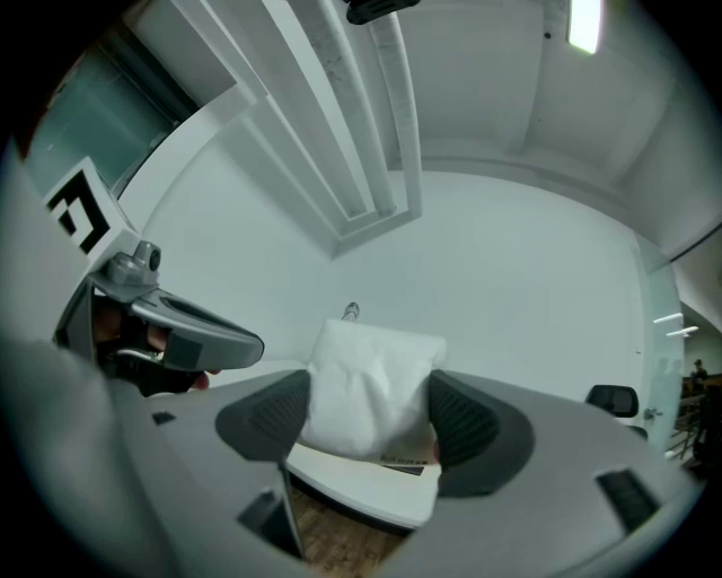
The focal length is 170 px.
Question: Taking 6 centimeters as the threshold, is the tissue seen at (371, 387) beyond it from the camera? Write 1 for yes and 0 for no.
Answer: 1

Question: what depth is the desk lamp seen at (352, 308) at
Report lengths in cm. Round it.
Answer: 68 centimeters.

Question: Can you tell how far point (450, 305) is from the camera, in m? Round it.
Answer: 0.82 meters.

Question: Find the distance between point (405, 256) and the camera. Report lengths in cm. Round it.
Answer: 99 centimeters.

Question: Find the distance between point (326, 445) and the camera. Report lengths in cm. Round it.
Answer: 8 centimeters.

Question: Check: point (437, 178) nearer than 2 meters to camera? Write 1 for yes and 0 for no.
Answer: 1

